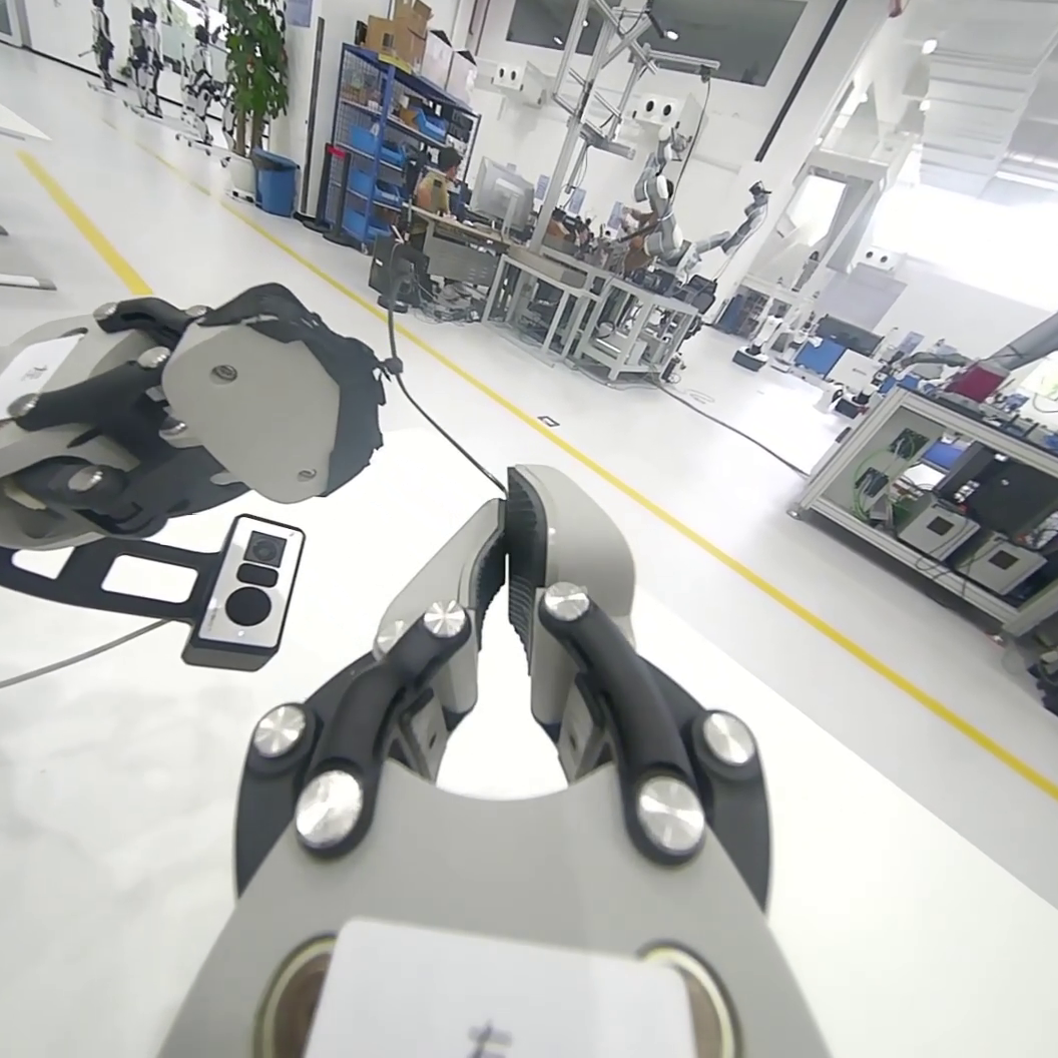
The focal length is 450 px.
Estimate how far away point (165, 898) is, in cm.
22.7
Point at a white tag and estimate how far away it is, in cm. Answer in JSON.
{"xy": [405, 990], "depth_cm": 4.3}
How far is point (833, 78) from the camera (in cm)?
442.5
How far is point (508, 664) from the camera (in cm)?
41.9
